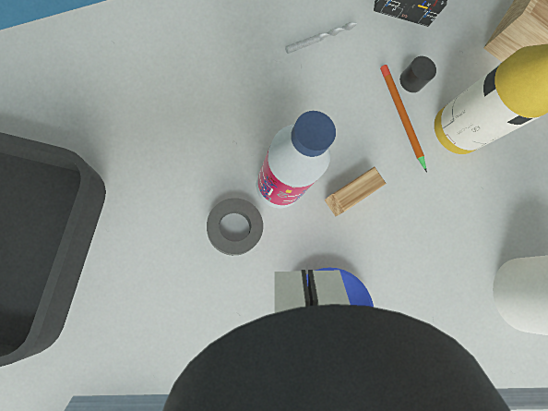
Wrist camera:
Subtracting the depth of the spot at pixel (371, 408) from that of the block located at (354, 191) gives 0.335 m.
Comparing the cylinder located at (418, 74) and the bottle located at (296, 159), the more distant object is the cylinder.
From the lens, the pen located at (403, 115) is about 0.439 m away.
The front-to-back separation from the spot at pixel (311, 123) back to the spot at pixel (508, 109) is 0.089 m.
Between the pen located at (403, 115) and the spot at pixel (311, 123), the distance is 0.222 m.
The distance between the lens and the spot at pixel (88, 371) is 0.339 m.
